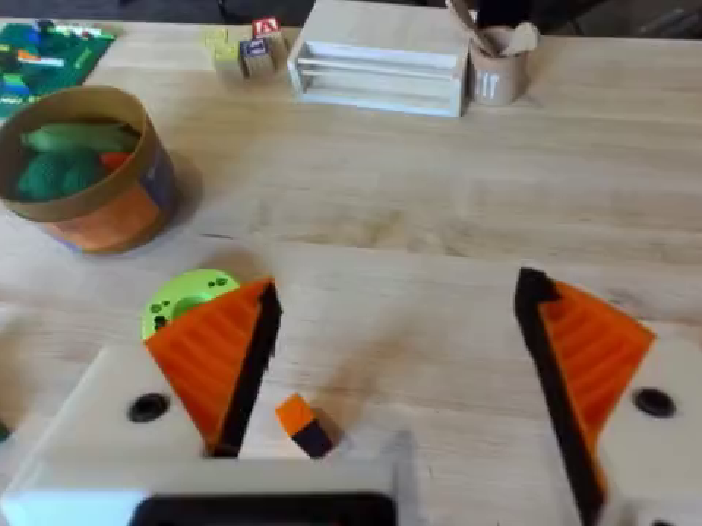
i need the depth for the spot at pixel [516, 94] Around 58.9 cm
distance from camera to the spot at pixel [464, 412]? Around 42.6 cm
Looking at this photo, what's the depth of the spot at pixel [221, 317]? Around 15.5 cm
Depth comparison between the spot at pixel [293, 222] and the spot at pixel [47, 219]: which is farther? The spot at pixel [293, 222]
Depth to the spot at pixel [350, 234], please. Around 52.6 cm
Distance of the spot at pixel [481, 92] from the lens? Around 58.0 cm
